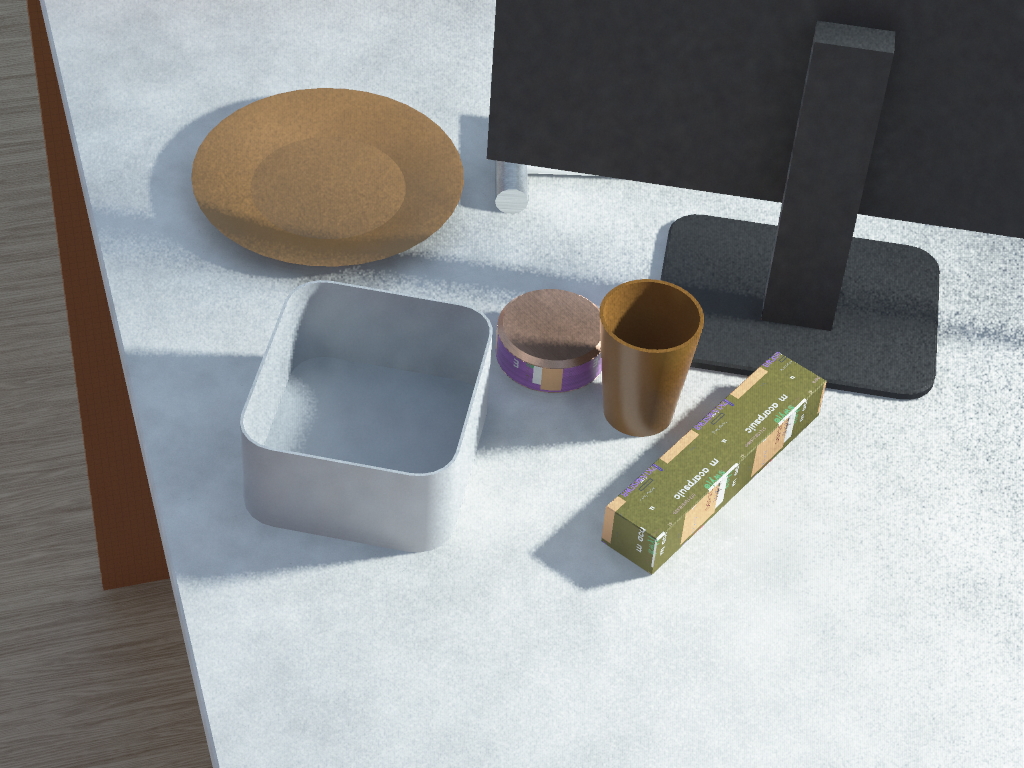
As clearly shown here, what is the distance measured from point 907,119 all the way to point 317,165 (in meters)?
0.504

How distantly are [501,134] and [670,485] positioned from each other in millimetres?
305

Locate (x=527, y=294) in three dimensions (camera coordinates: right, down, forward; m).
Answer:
(0.012, -0.069, 1.670)

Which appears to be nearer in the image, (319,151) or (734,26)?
(734,26)

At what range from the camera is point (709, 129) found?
5.279 ft

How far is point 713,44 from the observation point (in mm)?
1554

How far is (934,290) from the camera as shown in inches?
68.32

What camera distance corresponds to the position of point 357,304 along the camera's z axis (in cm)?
161.2

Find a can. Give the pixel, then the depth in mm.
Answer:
[550, 341], 1637 mm

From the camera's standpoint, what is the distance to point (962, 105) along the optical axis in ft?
5.107

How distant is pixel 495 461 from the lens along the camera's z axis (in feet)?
5.240

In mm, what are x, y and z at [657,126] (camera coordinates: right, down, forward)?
(108, -191, 1615)

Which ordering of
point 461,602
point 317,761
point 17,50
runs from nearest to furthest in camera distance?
point 317,761 < point 461,602 < point 17,50

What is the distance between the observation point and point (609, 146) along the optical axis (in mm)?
1636

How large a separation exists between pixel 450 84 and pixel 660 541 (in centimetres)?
55.9

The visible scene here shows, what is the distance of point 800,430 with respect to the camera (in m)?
1.630

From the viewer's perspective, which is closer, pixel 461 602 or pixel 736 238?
pixel 461 602

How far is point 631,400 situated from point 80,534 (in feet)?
4.218

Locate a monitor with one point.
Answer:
(792, 139)
